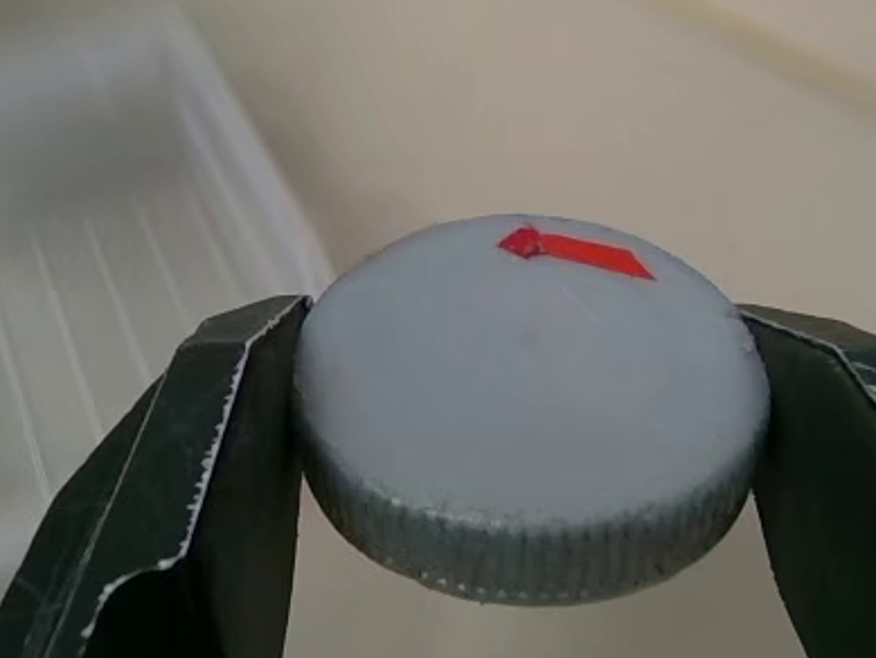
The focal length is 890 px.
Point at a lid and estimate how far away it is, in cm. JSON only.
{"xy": [528, 399], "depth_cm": 8.3}
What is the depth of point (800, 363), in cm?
8.3
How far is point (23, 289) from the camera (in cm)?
21.4
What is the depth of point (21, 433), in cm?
18.9
